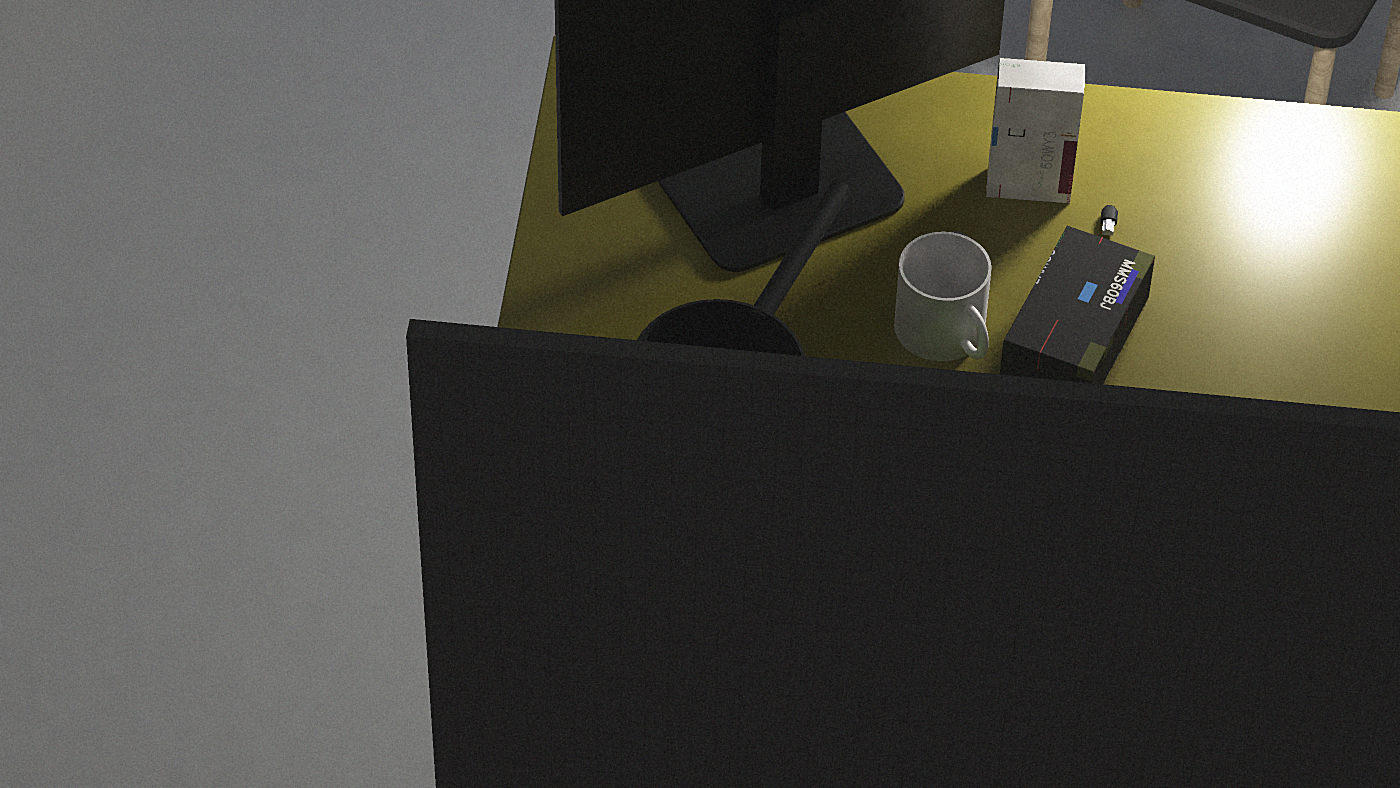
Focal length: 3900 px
Estimate depth: the monitor at (x=746, y=106). About 12.8 feet.
I need to know: is pixel (x=287, y=17) nearer the camera than pixel (x=765, y=200) is? Yes or no? No.
Determine the distance from the mug at (x=943, y=297) to the box at (x=1035, y=130). About 0.6 feet.
If I'm looking through this camera, how far away is the mug at (x=943, y=297)? About 12.9 feet.
I need the actual distance from the monitor at (x=746, y=106) to pixel (x=979, y=56), not the on-screen one. About 0.9 feet.
please estimate depth for the box at (x=1035, y=130) About 13.0 feet.
Is the distance from the camera to pixel (x=702, y=703) smaller than the distance from the camera to pixel (x=527, y=111)? Yes or no? Yes.
